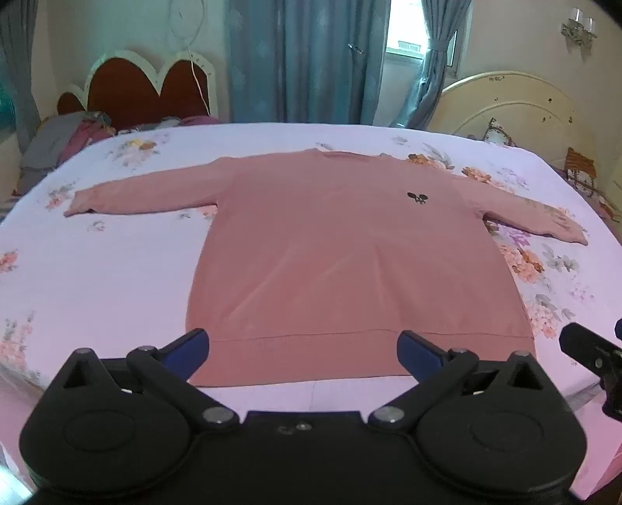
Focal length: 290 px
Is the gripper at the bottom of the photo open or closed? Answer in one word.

Open

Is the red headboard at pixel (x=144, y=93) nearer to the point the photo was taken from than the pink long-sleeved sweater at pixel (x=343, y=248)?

No

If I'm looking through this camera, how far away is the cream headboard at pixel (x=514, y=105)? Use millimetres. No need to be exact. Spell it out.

One thousand three hundred six millimetres

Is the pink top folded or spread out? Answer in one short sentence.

The pink top is spread out flat with its sleeves stretched to the sides.

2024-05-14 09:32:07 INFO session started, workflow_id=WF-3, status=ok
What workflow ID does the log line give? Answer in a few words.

WF-3

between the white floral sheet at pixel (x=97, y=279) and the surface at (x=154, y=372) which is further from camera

The white floral sheet at pixel (x=97, y=279)

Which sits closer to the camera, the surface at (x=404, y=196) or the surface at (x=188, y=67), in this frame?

The surface at (x=404, y=196)

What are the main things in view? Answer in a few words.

Pink sweatshirt, floral sheet, headboards, curtains, wall light, gripper

